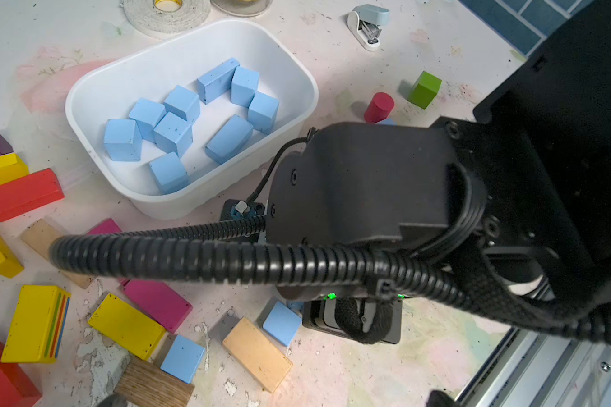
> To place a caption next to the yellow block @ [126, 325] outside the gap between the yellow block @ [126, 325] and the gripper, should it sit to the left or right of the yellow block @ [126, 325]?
Left
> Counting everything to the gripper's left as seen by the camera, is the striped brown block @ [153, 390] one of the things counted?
Yes
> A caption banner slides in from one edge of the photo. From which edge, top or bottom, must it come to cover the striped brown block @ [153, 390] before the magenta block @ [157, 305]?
Bottom
